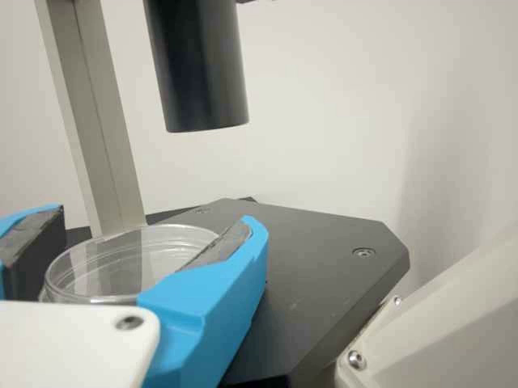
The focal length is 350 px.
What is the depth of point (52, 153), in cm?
95.1
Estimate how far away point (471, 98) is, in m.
0.542
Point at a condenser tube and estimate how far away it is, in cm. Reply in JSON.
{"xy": [199, 65], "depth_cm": 16.4}
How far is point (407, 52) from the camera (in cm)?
57.1
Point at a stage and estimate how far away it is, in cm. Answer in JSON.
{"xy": [324, 259], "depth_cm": 16.8}
